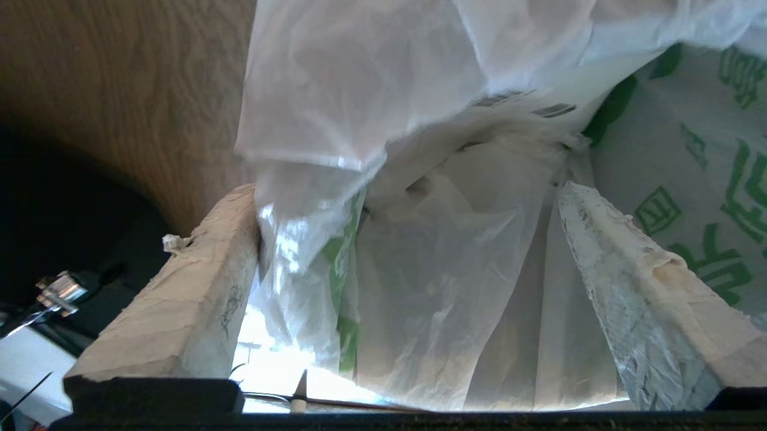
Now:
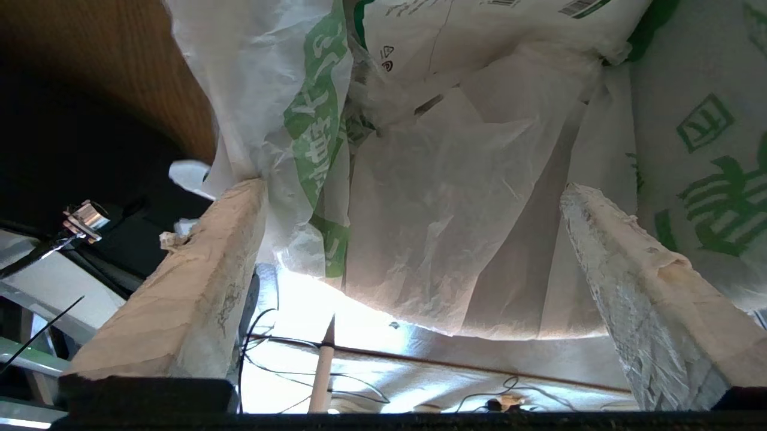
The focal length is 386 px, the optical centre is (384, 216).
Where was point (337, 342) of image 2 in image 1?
[308, 395]
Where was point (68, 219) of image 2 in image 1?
[42, 293]
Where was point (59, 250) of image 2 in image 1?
[28, 325]
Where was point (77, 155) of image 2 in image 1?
[52, 223]
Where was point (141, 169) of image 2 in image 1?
[118, 233]
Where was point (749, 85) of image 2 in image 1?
[690, 186]
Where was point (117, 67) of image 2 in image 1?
[95, 130]
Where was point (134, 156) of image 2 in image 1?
[111, 220]
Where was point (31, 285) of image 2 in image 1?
out of view
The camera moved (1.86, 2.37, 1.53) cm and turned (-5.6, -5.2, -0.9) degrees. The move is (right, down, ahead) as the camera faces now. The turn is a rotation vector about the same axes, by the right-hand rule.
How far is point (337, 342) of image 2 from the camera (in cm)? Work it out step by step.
In image 1: (308, 395)
Lens distortion: small
With the camera's turn undone = (308, 395) rotated by (5.6, 5.2, 0.9) degrees = (344, 348)
Parallax in x = 344 − 337 = 7 px, too small to triangulate
Estimated depth ≈ 105.3 cm
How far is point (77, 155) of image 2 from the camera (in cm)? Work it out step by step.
In image 1: (52, 223)
Lens distortion: small
With the camera's turn undone = (52, 223) rotated by (5.6, 5.2, 0.9) degrees = (108, 181)
Parallax in x = 108 − 77 = 31 px
Pixels from centre = 108 − 384 = -276 px
Depth = (focal length × move right − pixels from centre × move ahead) ÷ parallax = (386 × 1.86 − (-276) × 1.53) ÷ 31 = (717.96 − (-422.28)) ÷ 31 = 1140.24 ÷ 31 = 36.8 cm
